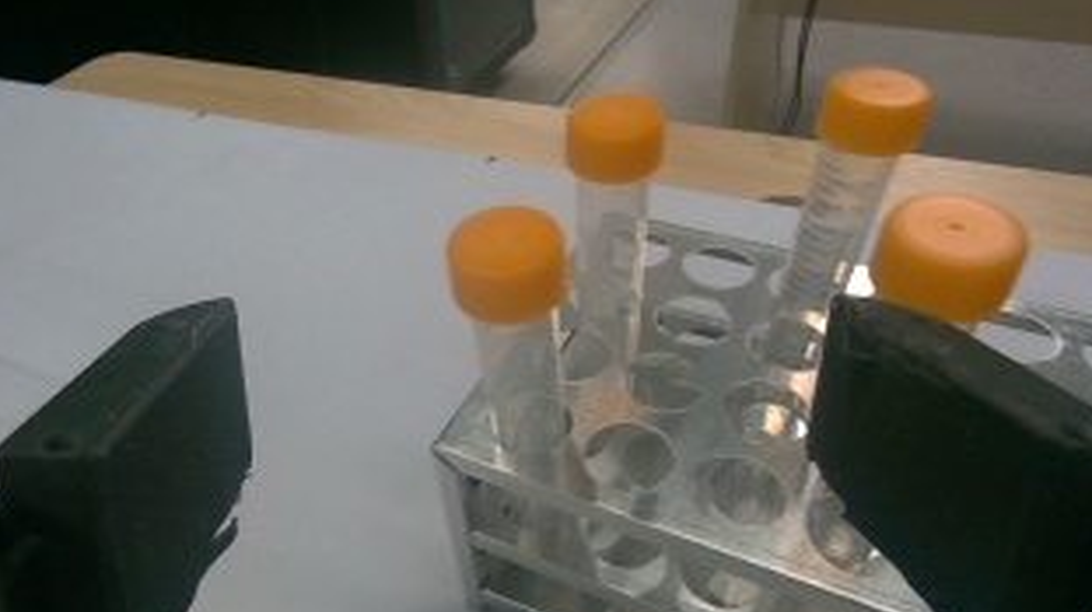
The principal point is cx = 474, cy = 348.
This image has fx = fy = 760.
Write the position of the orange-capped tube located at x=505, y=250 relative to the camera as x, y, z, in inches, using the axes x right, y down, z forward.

(0.2, -0.7, 5.1)

